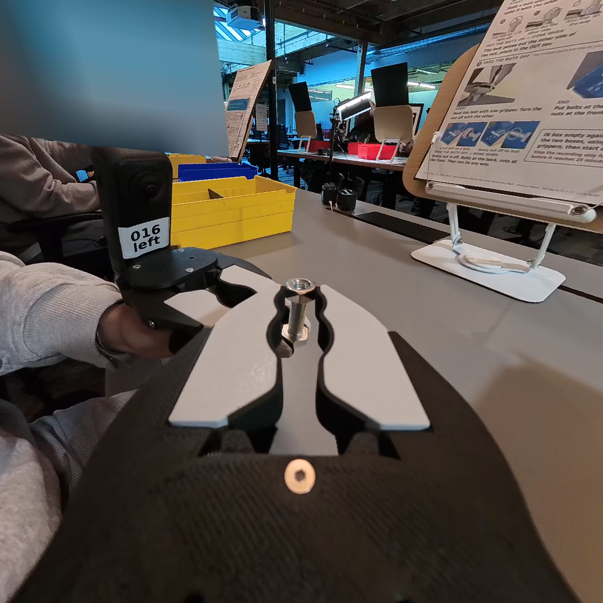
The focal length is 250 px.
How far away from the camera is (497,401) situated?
24.7cm

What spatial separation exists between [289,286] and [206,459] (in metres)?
0.098

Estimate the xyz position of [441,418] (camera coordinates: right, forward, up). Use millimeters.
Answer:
(37, 66, -31)

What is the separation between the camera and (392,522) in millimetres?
45

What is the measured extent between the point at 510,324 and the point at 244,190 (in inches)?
26.58

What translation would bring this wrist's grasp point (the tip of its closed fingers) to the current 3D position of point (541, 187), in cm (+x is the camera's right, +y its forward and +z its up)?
(31.8, 18.9, 14.4)

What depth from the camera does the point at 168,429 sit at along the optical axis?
6.2 centimetres

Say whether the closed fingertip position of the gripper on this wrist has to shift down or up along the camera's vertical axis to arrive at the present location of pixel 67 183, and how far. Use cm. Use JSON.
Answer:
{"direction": "up", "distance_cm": 36.0}

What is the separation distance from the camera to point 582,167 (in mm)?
309

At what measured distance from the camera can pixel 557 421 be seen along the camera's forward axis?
0.758 ft

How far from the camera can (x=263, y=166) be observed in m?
4.452

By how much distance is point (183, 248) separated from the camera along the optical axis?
23.0 cm

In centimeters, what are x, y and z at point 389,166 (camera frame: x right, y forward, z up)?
(66.5, 190.3, 101.2)

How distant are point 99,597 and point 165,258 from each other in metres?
0.210

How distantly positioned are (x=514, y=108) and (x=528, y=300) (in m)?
0.278

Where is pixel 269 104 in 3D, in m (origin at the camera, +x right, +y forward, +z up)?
(-0.193, 1.519, 1.185)

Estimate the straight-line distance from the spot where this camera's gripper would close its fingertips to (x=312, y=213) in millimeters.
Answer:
704

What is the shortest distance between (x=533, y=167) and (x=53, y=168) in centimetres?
120.6

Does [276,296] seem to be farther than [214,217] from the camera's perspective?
No

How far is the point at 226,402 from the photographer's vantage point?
0.069m

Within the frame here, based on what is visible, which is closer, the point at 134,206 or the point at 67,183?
the point at 134,206

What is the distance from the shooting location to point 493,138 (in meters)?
0.374

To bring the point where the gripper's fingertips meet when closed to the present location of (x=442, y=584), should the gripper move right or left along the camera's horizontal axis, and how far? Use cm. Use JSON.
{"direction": "right", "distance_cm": 2.2}

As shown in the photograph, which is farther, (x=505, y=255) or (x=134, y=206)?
(x=505, y=255)

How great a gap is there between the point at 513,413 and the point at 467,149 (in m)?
0.385

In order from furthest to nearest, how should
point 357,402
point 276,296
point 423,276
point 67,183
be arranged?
1. point 67,183
2. point 423,276
3. point 276,296
4. point 357,402

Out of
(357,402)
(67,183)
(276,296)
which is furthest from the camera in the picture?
(67,183)
